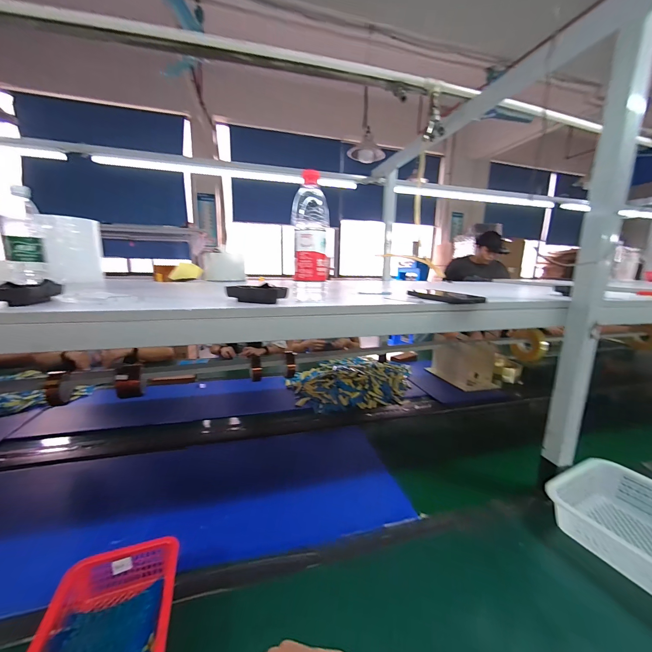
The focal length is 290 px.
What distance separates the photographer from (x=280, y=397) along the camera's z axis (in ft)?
4.10

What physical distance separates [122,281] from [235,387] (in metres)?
0.60

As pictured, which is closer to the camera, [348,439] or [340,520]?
[340,520]

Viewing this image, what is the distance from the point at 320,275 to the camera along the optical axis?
518 mm

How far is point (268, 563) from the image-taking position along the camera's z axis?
523 millimetres

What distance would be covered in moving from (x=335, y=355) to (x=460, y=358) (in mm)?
650

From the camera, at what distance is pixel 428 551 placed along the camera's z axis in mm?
556

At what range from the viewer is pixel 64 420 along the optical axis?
1.02 metres

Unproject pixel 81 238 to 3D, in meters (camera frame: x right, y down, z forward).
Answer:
(-0.761, -0.274, 0.902)

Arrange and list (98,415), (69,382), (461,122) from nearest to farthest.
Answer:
(69,382) → (461,122) → (98,415)

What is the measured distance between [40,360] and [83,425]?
1.791ft

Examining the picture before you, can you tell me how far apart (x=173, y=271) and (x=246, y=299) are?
723mm

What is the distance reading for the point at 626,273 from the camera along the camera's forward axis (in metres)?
1.81

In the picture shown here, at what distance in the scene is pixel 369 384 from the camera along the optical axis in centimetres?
126.0

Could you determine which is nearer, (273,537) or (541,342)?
(273,537)

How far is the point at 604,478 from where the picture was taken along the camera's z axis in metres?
0.69

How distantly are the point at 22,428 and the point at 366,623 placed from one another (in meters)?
1.13

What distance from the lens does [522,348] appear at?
157.1 cm

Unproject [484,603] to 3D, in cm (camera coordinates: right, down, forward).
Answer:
(26.3, 45.9, 47.9)

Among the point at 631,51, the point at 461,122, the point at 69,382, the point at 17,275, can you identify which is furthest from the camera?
the point at 461,122

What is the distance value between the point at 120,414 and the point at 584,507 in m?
1.49

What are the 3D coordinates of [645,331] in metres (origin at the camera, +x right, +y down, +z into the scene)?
(2.080, 0.035, 1.883)
